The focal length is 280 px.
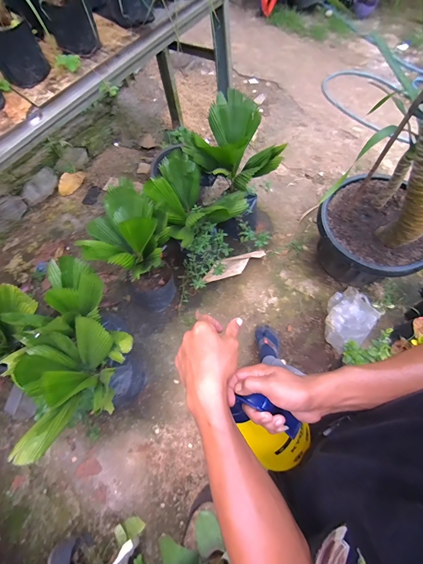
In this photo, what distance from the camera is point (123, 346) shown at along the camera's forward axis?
90.1cm

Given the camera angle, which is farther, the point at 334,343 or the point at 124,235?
the point at 334,343

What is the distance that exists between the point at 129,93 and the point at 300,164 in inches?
48.15

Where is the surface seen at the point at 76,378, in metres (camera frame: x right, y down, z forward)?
(-0.475, 0.341, 0.971)

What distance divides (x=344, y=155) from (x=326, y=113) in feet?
1.35

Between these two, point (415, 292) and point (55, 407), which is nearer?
point (55, 407)

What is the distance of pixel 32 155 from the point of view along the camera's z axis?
1.62 m

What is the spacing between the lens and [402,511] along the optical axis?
0.20 metres

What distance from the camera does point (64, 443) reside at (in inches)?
47.14

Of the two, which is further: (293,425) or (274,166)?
(274,166)

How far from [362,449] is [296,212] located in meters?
1.53

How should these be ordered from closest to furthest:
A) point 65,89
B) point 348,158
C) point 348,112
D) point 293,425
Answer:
point 293,425, point 65,89, point 348,158, point 348,112

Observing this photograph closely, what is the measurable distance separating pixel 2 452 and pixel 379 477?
1.54m

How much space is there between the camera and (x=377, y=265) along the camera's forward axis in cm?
107.6

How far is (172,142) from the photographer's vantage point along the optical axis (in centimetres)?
177.4

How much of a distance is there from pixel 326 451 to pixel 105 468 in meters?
1.14

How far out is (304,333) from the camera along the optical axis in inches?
53.47

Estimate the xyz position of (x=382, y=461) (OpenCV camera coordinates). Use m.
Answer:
(0.153, 0.161, 0.248)

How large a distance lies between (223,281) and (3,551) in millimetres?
1427

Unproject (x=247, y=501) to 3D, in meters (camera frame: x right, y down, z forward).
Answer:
(0.038, 0.226, 0.284)

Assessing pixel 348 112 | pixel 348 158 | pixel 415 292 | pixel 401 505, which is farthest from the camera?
pixel 348 112

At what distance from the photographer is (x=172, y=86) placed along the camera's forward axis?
1639 millimetres

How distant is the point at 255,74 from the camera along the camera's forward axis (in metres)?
2.27
